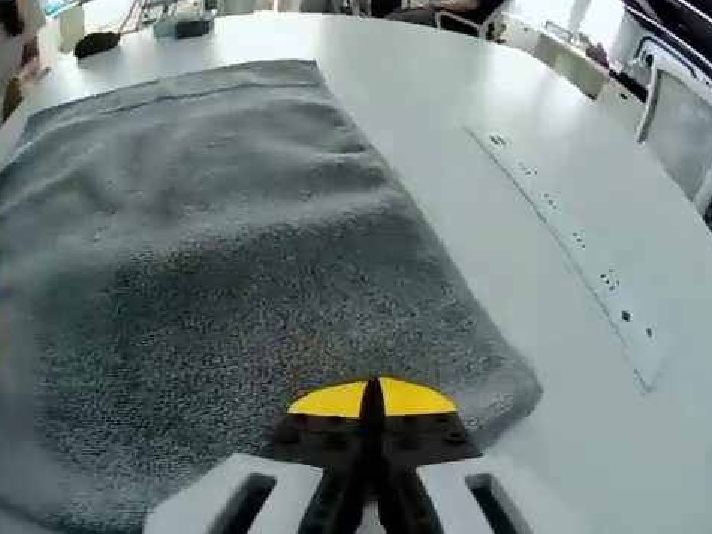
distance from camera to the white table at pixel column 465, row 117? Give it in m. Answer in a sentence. The white table at pixel column 465, row 117 sits 0.283 m from the camera.
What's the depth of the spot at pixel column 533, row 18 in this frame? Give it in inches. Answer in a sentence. The estimated depth of the spot at pixel column 533, row 18 from the camera is 121.2 in.
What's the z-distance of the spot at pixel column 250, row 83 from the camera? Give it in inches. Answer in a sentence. The estimated depth of the spot at pixel column 250, row 83 from the camera is 9.8 in.
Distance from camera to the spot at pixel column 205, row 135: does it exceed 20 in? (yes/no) no
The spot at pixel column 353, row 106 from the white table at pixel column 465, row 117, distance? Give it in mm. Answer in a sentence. The distance separating the spot at pixel column 353, row 106 and the white table at pixel column 465, row 117 is roughly 120 mm.
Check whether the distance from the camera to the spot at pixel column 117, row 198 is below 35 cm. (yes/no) yes
